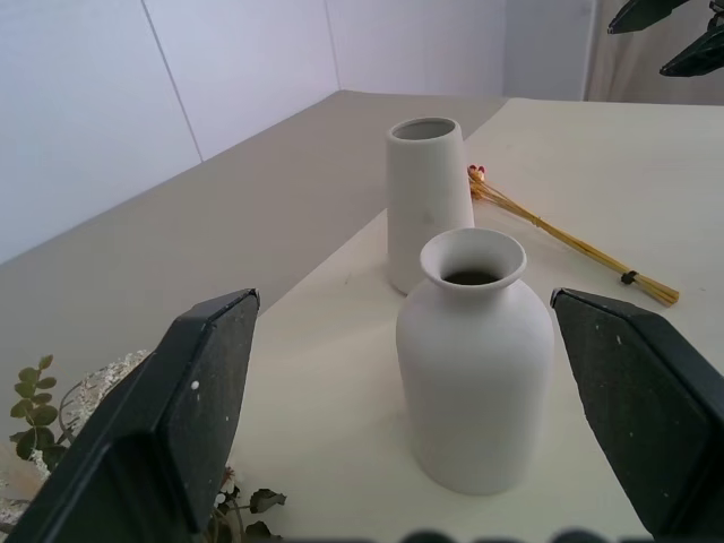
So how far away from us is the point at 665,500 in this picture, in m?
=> Looks like 0.07 meters.
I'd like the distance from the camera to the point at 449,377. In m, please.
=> It's roughly 0.21 meters from the lens.
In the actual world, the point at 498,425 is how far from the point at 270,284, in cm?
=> My estimate is 28 centimeters.
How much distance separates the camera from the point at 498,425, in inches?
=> It's roughly 9 inches from the lens.
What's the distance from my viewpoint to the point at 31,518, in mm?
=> The depth is 51 millimeters.
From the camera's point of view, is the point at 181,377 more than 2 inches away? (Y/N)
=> Y
